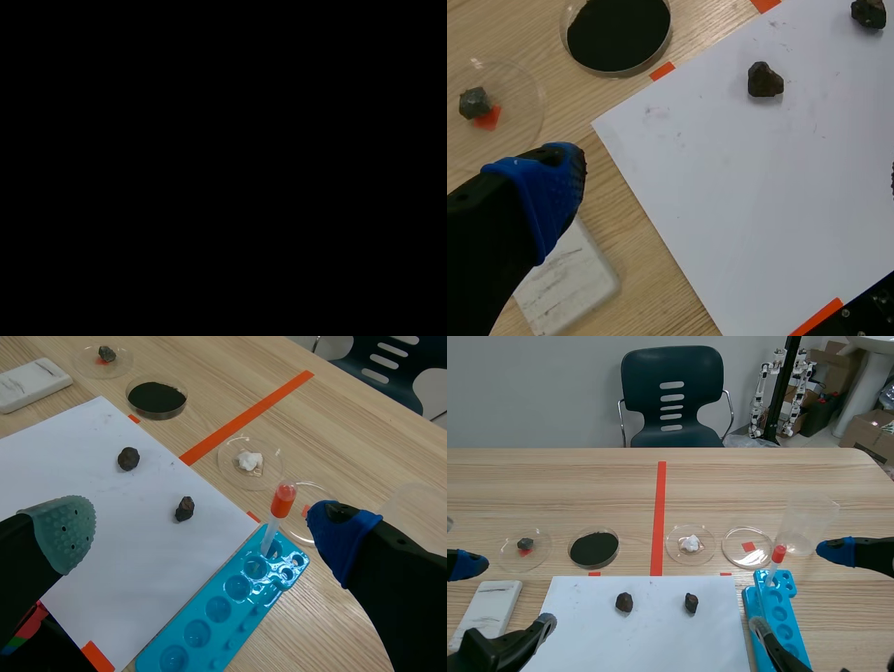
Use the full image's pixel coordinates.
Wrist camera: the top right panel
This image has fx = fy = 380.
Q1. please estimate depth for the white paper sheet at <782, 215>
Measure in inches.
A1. 10.3 inches

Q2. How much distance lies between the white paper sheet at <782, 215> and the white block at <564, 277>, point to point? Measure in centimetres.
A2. 15.4 centimetres

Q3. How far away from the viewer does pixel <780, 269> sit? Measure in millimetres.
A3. 255 millimetres

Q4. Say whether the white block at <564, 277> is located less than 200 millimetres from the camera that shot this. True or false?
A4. False

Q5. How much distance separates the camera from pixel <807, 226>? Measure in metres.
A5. 0.259 metres

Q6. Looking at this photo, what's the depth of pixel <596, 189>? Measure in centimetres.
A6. 28.5 centimetres

